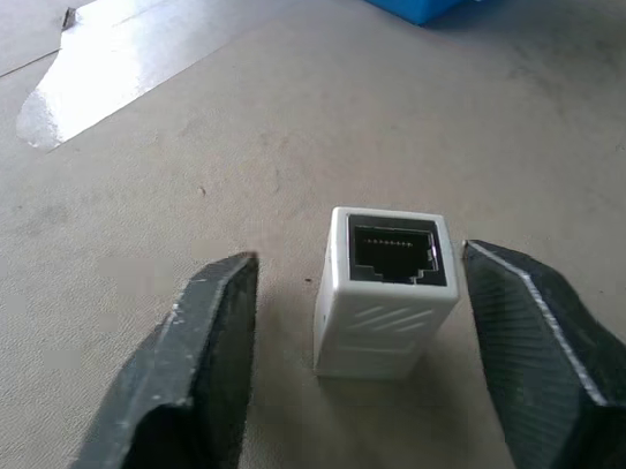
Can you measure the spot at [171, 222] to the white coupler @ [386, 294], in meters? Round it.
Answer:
0.06 meters.
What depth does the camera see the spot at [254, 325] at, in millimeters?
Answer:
92 millimeters.
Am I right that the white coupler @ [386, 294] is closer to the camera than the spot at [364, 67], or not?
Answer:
Yep.
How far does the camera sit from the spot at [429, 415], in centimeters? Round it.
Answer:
8 centimeters.
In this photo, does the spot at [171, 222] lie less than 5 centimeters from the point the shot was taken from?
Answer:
Nope.
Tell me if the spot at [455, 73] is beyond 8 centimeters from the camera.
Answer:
Yep.
